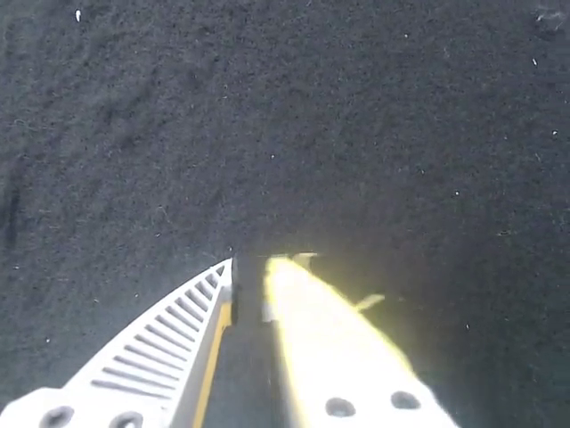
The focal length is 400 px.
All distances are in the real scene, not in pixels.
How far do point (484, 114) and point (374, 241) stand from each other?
93 mm

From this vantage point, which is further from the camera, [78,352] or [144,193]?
[144,193]

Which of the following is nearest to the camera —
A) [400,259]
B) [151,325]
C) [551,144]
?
[151,325]

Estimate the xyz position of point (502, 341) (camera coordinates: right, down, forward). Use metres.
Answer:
(0.097, 0.057, 0.173)

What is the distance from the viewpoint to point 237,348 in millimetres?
164

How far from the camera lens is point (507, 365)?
0.17m

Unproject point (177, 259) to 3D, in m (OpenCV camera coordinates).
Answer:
(-0.042, 0.022, 0.175)

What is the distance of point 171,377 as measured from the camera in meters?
0.08

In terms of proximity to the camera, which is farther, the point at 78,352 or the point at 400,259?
the point at 400,259

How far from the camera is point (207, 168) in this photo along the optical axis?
0.19 metres

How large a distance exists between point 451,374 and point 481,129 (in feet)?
0.39

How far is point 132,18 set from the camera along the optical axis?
217 millimetres

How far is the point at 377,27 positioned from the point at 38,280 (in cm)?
20.9

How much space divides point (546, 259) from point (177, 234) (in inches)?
6.61

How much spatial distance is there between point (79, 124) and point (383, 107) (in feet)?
0.49

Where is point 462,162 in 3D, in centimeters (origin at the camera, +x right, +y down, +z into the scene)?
(9.2, -2.2, 20.0)

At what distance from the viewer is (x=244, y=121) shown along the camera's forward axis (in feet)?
0.66

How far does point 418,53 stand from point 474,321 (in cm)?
14.0

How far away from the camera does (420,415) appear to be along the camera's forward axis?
0.224ft

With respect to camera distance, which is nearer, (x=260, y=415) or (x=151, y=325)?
(x=151, y=325)

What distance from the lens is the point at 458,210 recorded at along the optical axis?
191mm

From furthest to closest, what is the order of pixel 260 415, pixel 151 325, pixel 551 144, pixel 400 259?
pixel 551 144
pixel 400 259
pixel 260 415
pixel 151 325

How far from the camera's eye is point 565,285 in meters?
0.18
